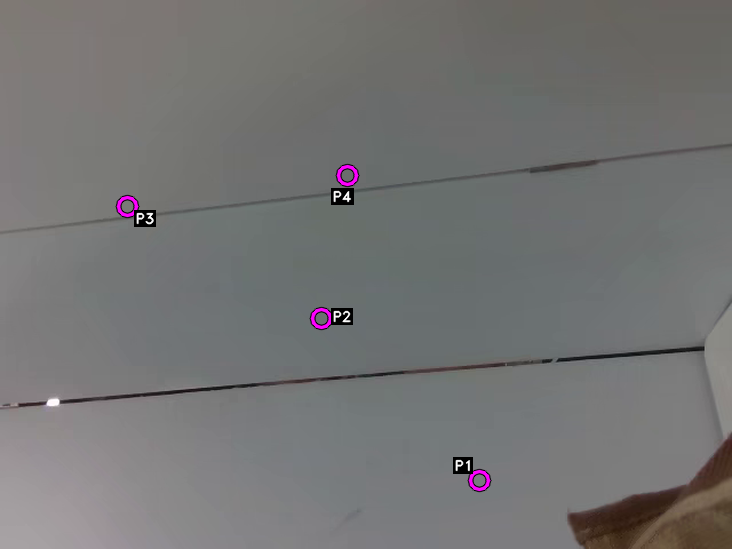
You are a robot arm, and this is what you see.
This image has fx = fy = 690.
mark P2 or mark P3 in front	Mark P3.
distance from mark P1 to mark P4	45.7 cm.
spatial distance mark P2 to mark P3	25.8 cm.
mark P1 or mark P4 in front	Mark P4.
